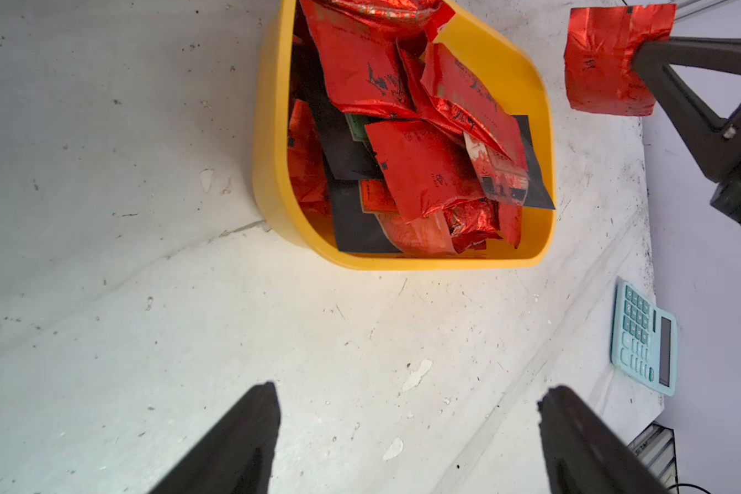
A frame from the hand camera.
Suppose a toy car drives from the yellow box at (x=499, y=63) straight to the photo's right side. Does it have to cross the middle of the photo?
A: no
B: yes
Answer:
A: no
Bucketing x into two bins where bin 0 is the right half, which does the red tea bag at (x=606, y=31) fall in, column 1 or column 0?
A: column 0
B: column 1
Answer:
A: column 0
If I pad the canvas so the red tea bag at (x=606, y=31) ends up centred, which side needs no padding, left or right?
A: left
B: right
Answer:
A: left
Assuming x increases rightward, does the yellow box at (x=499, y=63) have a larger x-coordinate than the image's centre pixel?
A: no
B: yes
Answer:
B: yes
